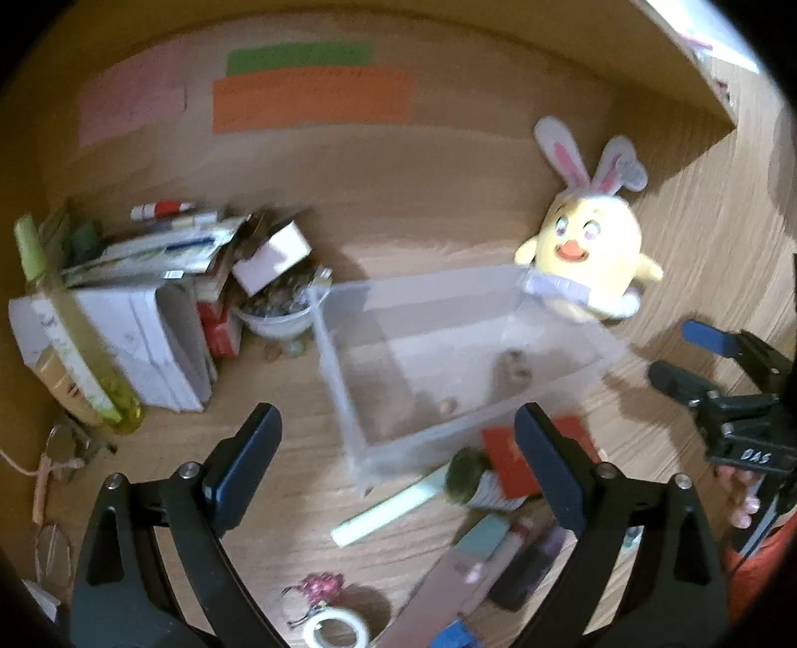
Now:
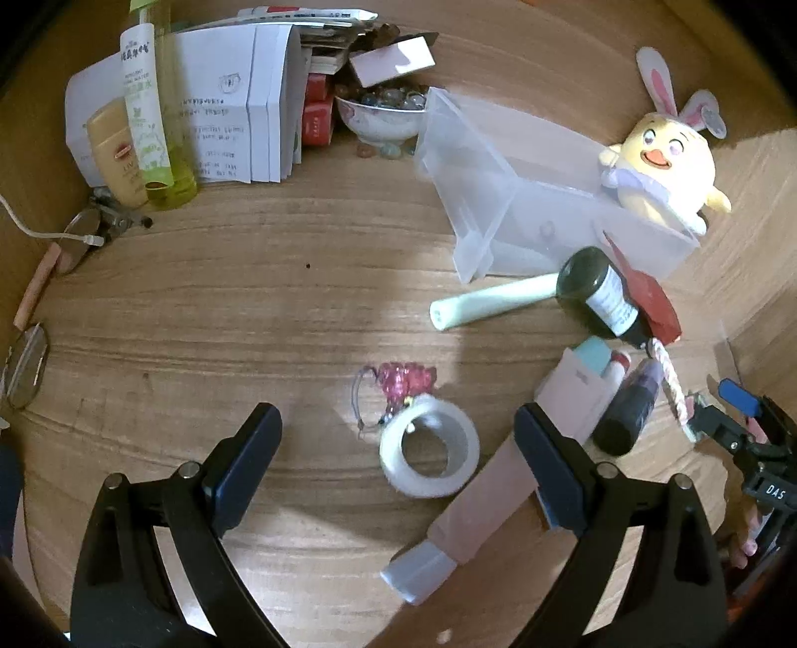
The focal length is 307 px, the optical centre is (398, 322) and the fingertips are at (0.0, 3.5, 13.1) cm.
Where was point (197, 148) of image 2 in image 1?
[129, 381]
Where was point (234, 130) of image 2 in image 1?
[150, 373]
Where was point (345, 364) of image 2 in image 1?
[277, 577]
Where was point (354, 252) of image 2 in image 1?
[271, 484]
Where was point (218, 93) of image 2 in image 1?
[126, 347]
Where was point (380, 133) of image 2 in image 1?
[279, 335]
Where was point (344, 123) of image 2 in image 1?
[248, 328]
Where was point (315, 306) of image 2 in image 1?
[248, 537]
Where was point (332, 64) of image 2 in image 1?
[213, 288]
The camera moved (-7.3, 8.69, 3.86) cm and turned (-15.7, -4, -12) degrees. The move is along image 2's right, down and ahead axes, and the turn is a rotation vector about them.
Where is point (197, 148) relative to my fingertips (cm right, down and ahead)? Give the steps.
Match in image 1: (129, 381)
Lens distortion: too large to triangulate
Depth ≈ 17.8 cm
Right of the camera ≈ -16.2 cm
Down from the camera ≈ -14.0 cm
From the fingertips = (right, down, depth) - fingertips = (-16.2, -14.0, 17.8) - (0.0, 3.5, 13.1) = (-16.2, -17.5, 4.7) cm
If I closed now, would that point be between the fingertips? no
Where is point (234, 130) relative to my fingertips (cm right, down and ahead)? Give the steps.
Match in image 1: (150, 373)
Lens distortion: too large to triangulate
Depth ≈ 16.9 cm
Right of the camera ≈ -12.0 cm
Down from the camera ≈ -14.1 cm
From the fingertips = (right, down, depth) - fingertips = (-12.0, -14.1, 16.9) - (0.0, 3.5, 13.1) = (-12.0, -17.6, 3.8) cm
If I closed now, would that point be between the fingertips? no
